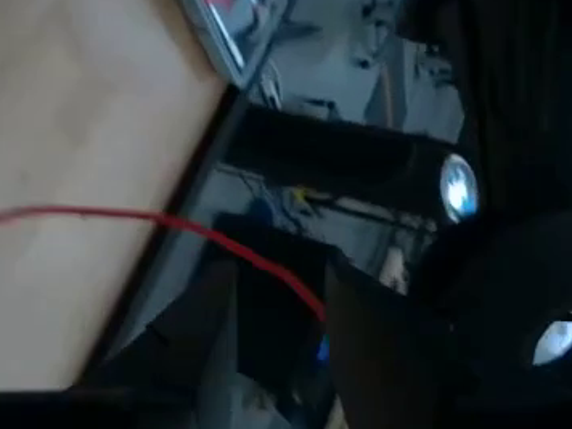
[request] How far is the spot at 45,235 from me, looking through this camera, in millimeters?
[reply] 348 millimeters
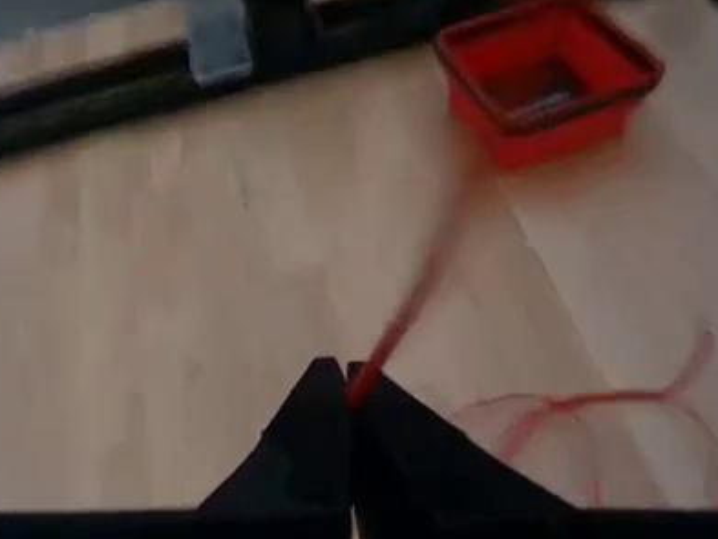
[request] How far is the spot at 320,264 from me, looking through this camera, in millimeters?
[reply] 398 millimeters
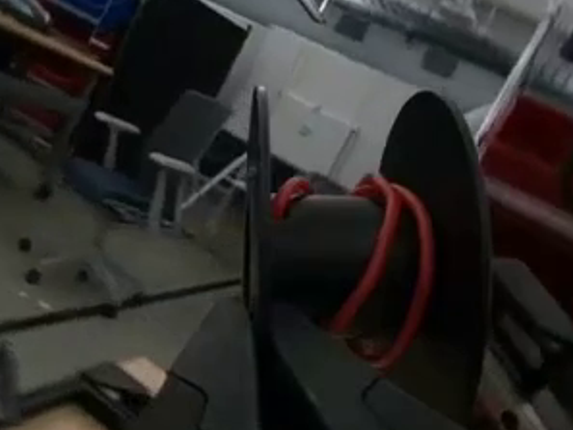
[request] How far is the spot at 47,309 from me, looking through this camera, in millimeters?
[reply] 2528 millimeters
